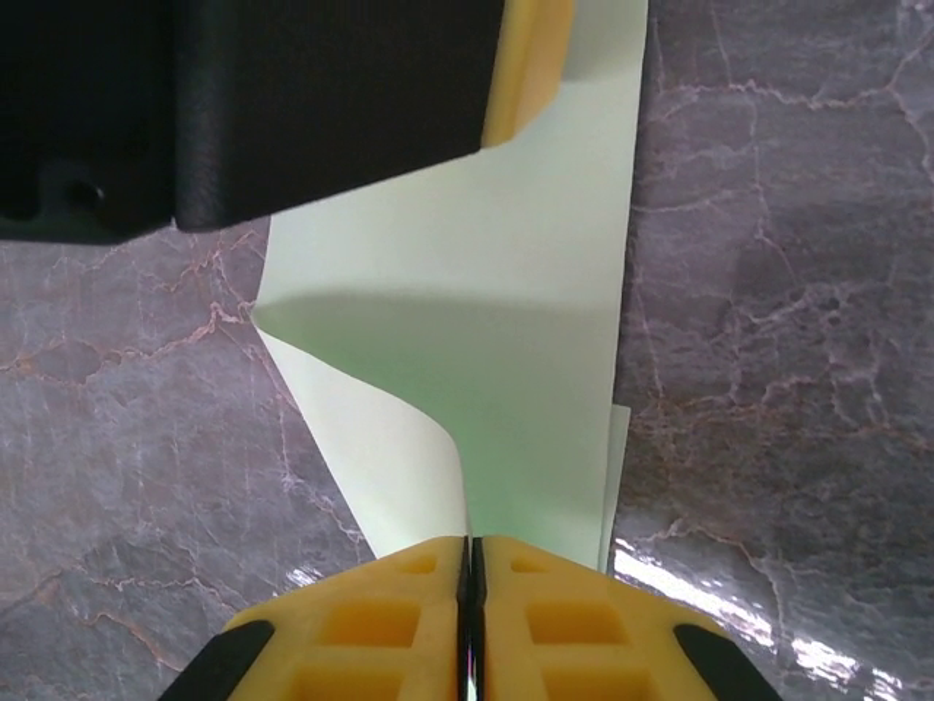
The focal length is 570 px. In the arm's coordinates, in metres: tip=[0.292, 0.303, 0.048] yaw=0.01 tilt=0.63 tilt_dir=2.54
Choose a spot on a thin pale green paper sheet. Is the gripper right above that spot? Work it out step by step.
Thin pale green paper sheet: at (448, 291)
Going straight down, the gripper lands at: (532, 515)
Offset right in the picture: about -0.018 m
Offset up in the picture: about 0.044 m
Picture right, in the arm's axes = (cos(yaw), sin(yaw)) = (cos(0.01), sin(0.01)) = (1.000, 0.010)
Picture up, in the arm's axes = (-sin(yaw), cos(yaw)) = (-0.010, 1.000)
Move = offset right * picture right + offset up * picture up = -0.018 * (1.000, 0.010) + 0.044 * (-0.010, 1.000) = (-0.018, 0.044) m
Goal = tip + move = (0.292, 0.303) + (-0.018, 0.044) = (0.274, 0.347) m
Distance to move = sqrt((-0.018)^2 + 0.044^2) = 0.048 m
Lined up (within 0.02 m)? 0.048 >= 0.02, so no
